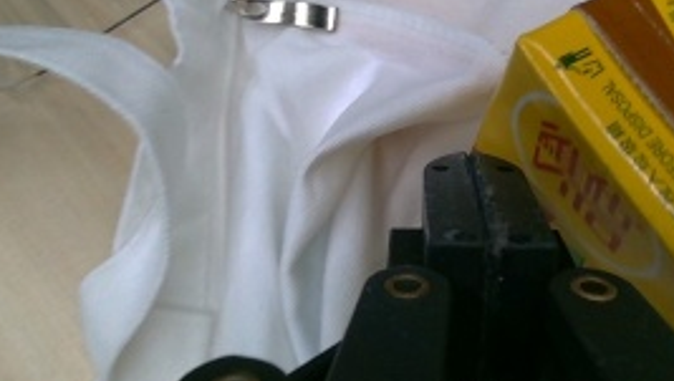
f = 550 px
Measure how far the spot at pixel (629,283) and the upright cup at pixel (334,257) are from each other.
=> There isn't an upright cup in this view.
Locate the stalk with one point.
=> I can't spot any stalk.
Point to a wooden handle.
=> I can't answer that: there isn't a wooden handle in the photo.
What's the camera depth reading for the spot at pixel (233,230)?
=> About 6.3 in.
